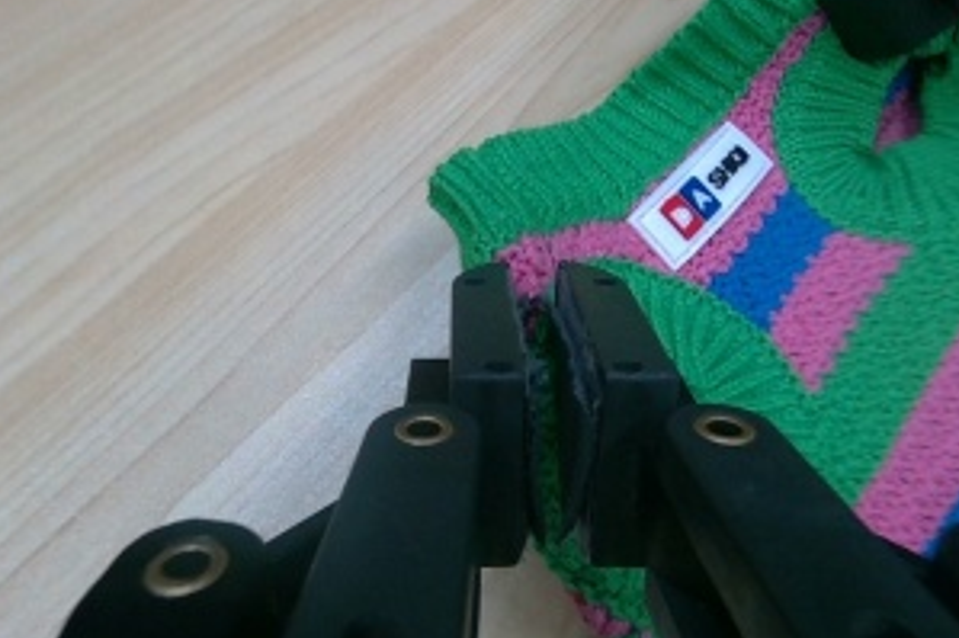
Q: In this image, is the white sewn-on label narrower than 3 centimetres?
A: yep
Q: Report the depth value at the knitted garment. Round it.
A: about 13 centimetres
